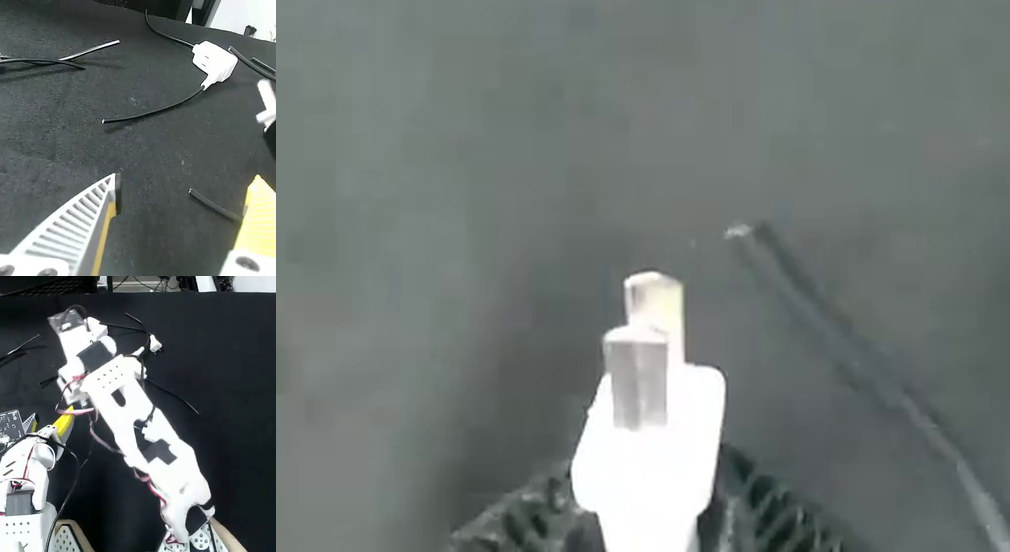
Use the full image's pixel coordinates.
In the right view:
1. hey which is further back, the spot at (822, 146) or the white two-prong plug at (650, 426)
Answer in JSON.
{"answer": "spot at (822, 146)"}
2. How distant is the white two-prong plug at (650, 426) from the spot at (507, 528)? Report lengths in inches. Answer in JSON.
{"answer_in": 0.8}
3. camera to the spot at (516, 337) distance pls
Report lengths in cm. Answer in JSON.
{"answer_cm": 22.9}
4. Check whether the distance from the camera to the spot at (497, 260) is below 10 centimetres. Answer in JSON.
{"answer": false}
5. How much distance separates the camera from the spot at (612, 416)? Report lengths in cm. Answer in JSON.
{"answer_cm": 11.0}
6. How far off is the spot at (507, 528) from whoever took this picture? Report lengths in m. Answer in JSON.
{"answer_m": 0.108}
